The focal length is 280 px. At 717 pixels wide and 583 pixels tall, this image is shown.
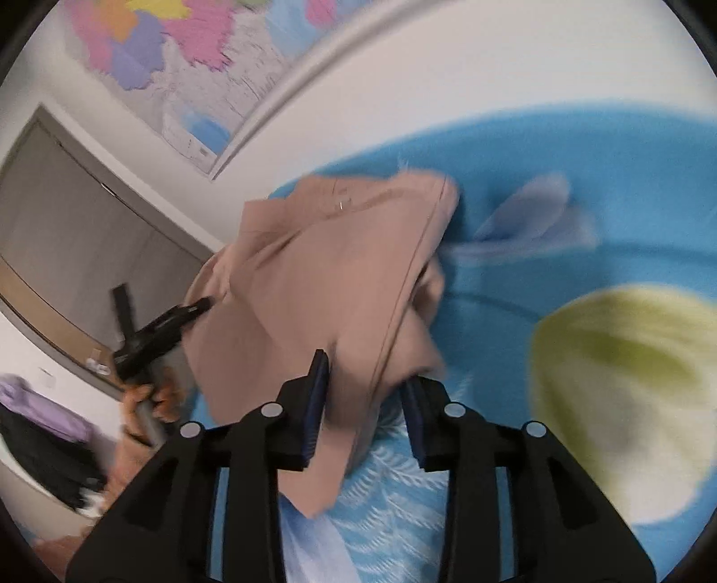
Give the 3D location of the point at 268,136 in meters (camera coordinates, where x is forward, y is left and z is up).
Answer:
(0.293, 0.110, 0.190)

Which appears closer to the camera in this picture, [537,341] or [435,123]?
[537,341]

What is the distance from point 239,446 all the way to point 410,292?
9.0 cm

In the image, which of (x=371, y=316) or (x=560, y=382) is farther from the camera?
(x=371, y=316)

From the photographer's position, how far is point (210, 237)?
3.785 feet

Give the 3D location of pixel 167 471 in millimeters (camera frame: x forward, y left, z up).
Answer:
(49, 50, -48)

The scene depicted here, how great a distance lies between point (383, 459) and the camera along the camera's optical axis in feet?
0.397

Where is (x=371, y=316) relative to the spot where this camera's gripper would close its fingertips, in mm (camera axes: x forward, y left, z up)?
(-8, -5, 25)

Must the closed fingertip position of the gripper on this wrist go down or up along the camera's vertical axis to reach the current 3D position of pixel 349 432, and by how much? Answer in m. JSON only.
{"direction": "down", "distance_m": 0.024}

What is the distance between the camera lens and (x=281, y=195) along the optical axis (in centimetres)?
38.5

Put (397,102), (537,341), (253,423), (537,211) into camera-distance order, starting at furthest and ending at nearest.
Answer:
(397,102), (537,211), (537,341), (253,423)

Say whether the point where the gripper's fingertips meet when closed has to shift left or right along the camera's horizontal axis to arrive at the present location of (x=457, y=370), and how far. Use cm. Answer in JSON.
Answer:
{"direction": "right", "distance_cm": 4.6}

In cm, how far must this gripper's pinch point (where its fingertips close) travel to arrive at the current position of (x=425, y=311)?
4.1

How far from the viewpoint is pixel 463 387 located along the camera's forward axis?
0.115 meters

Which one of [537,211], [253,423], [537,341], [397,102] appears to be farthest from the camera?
[397,102]

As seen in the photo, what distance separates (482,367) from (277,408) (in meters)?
0.089

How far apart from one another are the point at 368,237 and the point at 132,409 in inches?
13.31

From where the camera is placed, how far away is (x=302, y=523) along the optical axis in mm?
126

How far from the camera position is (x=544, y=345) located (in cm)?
9.7

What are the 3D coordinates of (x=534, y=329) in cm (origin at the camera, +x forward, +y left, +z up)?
(10.3, -7.7, -1.7)

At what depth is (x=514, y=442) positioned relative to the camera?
6.2 cm

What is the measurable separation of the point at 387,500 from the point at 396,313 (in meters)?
0.092

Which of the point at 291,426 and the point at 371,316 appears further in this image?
the point at 371,316

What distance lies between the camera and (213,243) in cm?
119.3

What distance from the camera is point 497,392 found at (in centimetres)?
10.2

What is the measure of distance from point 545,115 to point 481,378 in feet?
0.511

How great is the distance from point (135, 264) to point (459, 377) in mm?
1484
